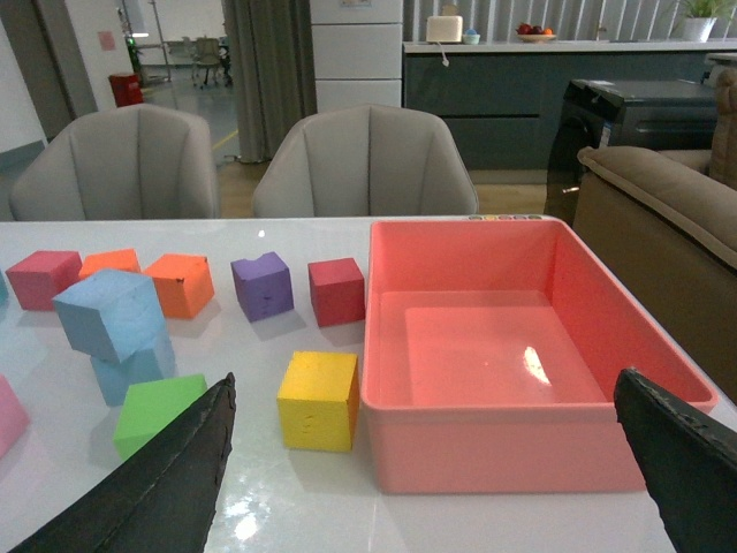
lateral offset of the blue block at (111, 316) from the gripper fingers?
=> 238 mm left.
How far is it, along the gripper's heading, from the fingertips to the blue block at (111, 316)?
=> 258 mm.
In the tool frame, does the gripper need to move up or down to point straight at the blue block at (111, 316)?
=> Down.
